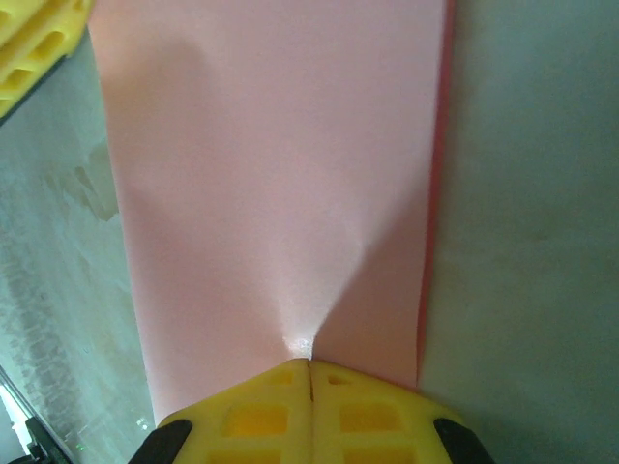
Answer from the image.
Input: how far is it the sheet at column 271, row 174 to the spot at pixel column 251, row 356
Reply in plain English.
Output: In the real scene, the sheet at column 271, row 174 and the spot at pixel column 251, row 356 are separated by 5.2 cm, point to point.
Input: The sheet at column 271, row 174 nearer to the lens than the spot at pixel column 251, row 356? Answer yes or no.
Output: yes
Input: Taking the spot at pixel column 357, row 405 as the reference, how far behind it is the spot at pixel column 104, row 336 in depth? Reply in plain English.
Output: The range offset of the spot at pixel column 104, row 336 beyond the spot at pixel column 357, row 405 is 11.4 cm.
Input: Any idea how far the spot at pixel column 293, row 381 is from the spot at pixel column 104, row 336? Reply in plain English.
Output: The spot at pixel column 293, row 381 and the spot at pixel column 104, row 336 sit about 14.5 cm from each other.
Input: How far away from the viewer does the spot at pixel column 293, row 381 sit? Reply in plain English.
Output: From where the picture was taken, the spot at pixel column 293, row 381 is about 7.8 cm away.
